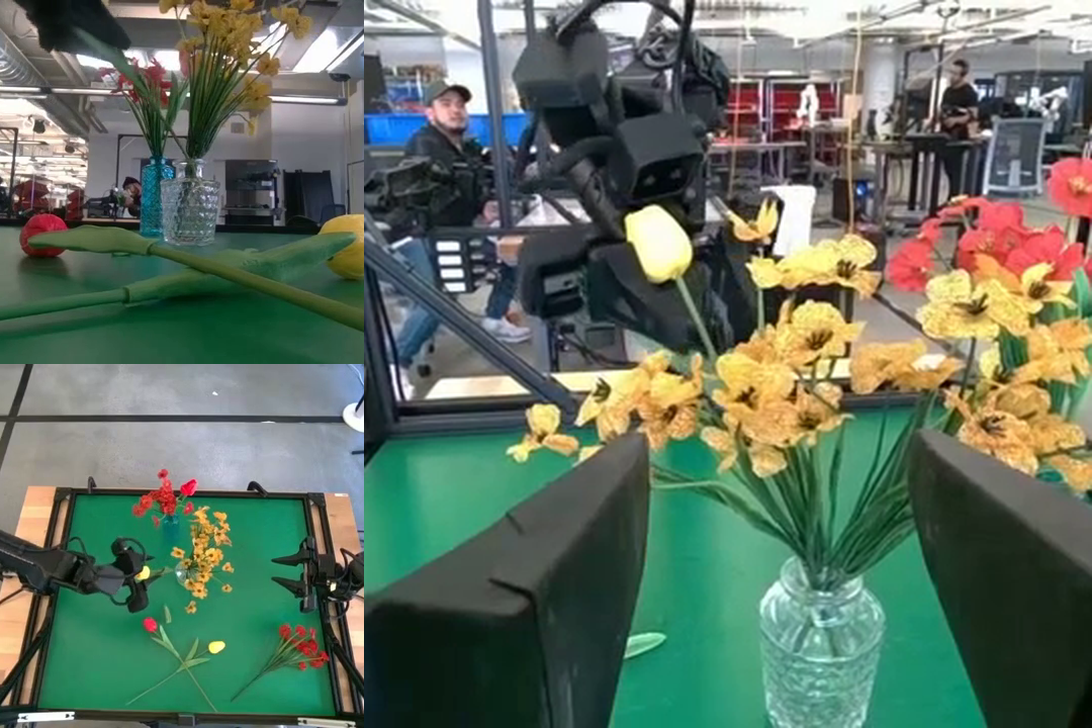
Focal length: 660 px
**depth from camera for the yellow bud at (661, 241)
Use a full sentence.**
The distance from the camera to the yellow bud at (661, 241) comes out to 39.4 cm.

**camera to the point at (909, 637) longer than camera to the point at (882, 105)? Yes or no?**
No.

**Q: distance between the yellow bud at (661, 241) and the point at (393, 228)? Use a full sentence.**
A string stretched from the yellow bud at (661, 241) to the point at (393, 228) would measure 189.2 cm.

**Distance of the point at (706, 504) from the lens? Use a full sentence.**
The range from the camera to the point at (706, 504) is 62.1 cm.

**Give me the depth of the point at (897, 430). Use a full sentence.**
From where the picture was taken, the point at (897, 430) is about 76.2 cm away.

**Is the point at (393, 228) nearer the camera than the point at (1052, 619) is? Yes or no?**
No.

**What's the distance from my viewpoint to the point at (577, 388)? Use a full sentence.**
The z-distance from the camera to the point at (577, 388) is 87.4 cm.

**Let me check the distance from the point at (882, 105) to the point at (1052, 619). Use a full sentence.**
Taking depth into account, the point at (882, 105) and the point at (1052, 619) are 525.8 cm apart.

